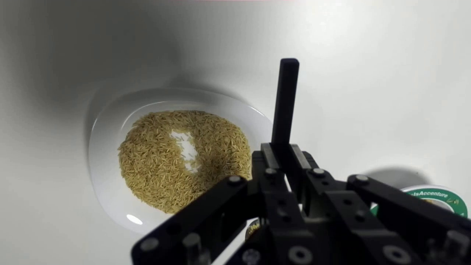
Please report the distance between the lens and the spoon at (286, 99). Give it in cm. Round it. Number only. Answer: 16
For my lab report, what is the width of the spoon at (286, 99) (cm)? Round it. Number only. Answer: 1
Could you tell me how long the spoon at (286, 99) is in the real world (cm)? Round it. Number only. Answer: 5
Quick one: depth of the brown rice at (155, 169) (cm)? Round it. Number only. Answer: 32
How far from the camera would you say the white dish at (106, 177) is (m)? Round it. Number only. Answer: 0.32
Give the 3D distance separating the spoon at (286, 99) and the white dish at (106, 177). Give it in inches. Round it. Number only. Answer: 10
